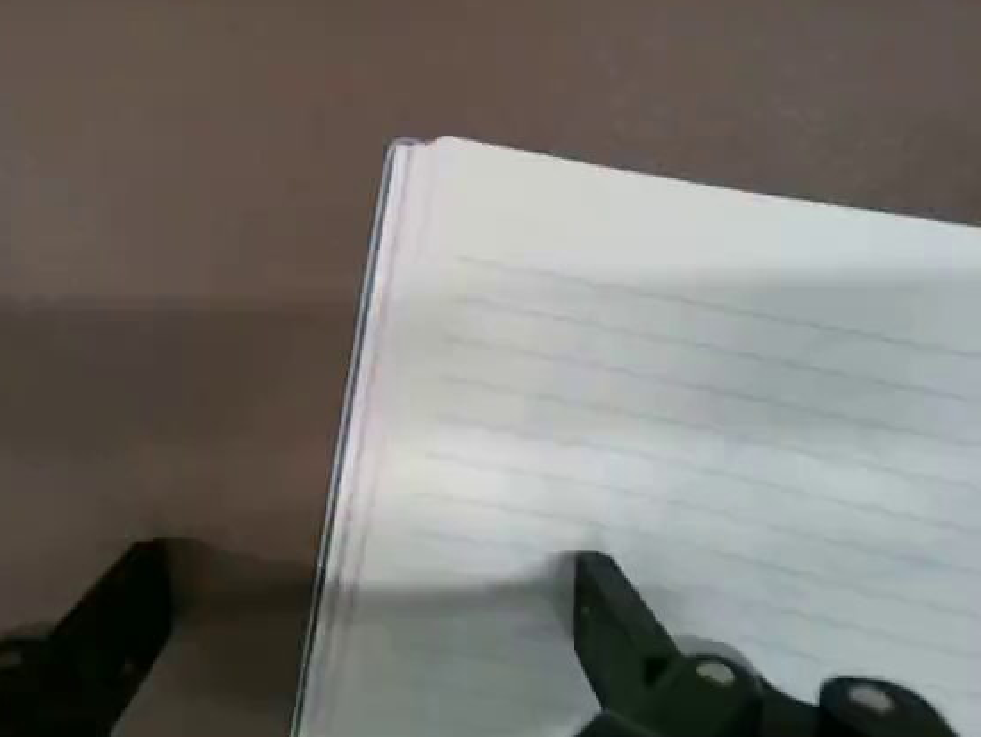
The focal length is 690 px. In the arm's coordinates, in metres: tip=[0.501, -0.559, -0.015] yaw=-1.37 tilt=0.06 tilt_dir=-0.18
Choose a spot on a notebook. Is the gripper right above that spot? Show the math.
Notebook: at (705, 384)
Going straight down, the gripper lands at: (376, 555)
Error right in the image ≈ 0.065 m
Error up in the image ≈ 0.042 m
Image right, in the arm's axes = (cos(yaw), sin(yaw)) = (cos(-1.37), sin(-1.37)) = (0.199, -0.980)
Image up, in the arm's axes = (-sin(yaw), cos(yaw)) = (0.980, 0.199)
Move = error right × image right + error up × image up = 0.065 × (0.199, -0.980) + 0.042 × (0.980, 0.199) = (0.054, -0.055) m
Target = tip + move = (0.501, -0.559) + (0.054, -0.055) = (0.555, -0.614) m
Length of the move = √(0.054² + (-0.055)²) = 0.077 m
Lined up (within 0.02 m)? 0.077 ≥ 0.02, so no
